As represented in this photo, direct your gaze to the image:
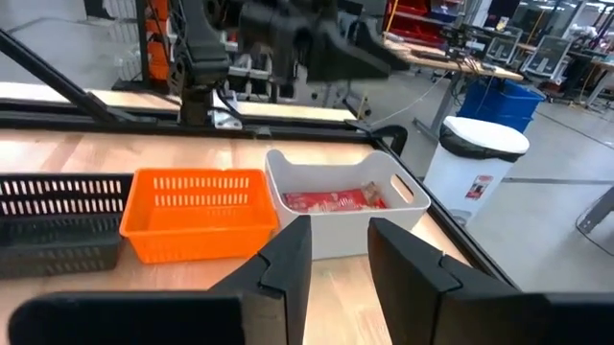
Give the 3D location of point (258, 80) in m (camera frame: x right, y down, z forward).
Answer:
(-0.337, -0.627, 2.085)

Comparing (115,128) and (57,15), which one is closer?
(115,128)

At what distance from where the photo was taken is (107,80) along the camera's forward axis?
8.216ft

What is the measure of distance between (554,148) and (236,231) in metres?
4.177

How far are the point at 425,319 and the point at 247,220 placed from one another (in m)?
0.359

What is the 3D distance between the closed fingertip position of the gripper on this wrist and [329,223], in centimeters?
23.0

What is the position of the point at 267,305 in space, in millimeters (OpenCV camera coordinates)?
(-6, 19, 45)

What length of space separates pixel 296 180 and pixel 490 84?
107.68 inches

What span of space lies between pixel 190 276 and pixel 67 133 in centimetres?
35.5

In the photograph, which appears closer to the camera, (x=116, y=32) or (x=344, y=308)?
(x=344, y=308)

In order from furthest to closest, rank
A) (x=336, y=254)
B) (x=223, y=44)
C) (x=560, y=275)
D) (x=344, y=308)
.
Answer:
1. (x=560, y=275)
2. (x=223, y=44)
3. (x=336, y=254)
4. (x=344, y=308)

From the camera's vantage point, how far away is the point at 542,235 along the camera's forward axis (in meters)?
1.985

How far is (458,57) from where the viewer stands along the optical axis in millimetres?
2444

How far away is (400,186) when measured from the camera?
46.1 centimetres

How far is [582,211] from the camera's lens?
2339mm

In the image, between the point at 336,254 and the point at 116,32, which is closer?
the point at 336,254

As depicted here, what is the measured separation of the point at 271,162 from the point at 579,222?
2.623 m

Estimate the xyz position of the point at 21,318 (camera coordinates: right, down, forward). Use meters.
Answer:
(-0.033, 0.017, 0.035)

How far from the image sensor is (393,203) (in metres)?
0.449

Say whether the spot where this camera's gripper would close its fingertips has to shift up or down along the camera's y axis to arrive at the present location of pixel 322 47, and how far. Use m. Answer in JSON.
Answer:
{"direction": "up", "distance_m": 0.136}

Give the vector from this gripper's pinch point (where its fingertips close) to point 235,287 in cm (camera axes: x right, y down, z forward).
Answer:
(-2.4, 0.3, -5.0)

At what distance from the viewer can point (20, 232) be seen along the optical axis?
1.069 ft

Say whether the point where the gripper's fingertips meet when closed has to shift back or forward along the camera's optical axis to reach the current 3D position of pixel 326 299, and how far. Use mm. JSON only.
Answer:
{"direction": "forward", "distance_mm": 220}

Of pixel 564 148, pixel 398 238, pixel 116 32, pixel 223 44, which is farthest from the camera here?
pixel 564 148

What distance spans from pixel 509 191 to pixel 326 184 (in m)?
2.492

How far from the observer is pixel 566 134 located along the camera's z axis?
3.884m

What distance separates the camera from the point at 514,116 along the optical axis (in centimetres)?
266.2
